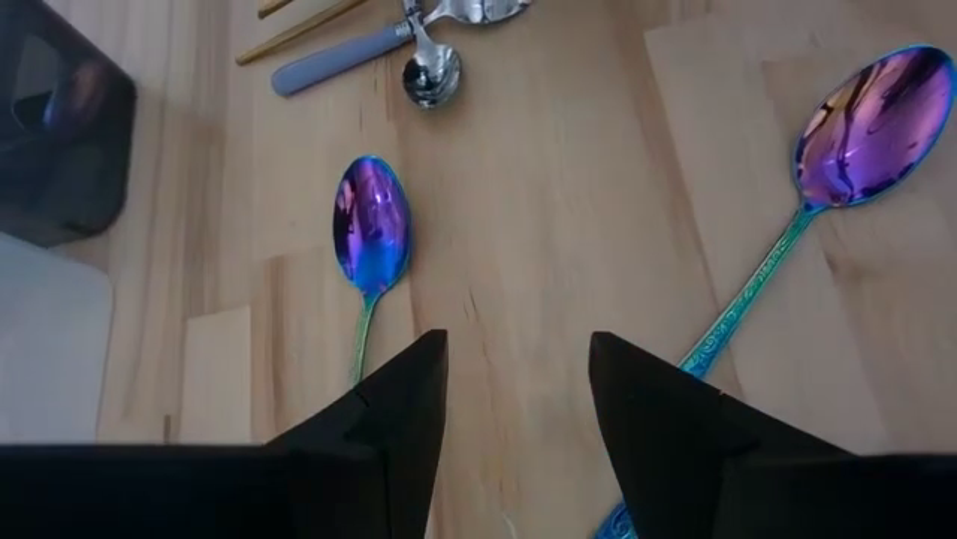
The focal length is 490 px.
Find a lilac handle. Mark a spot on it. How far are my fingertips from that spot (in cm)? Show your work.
Where the fingertips would meet: at (526, 359), depth ≈ 11.0 cm
Lilac handle: at (334, 60), depth ≈ 28.6 cm
Forward = object depth - fingertip depth = 28.6 - 11.0 = 17.6 cm
Right of the fingertips ≈ -9.7 cm
Down from the fingertips ≈ -14.6 cm
Straight-line distance = √(forward² + right² + down²) = √(17.6² + (-9.7)² + (-14.6)²) = 24.8 cm
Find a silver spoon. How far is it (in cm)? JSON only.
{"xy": [434, 68], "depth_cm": 26.0}
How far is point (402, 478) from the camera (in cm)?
6.8
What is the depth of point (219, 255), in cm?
27.5
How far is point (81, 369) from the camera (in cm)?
26.7
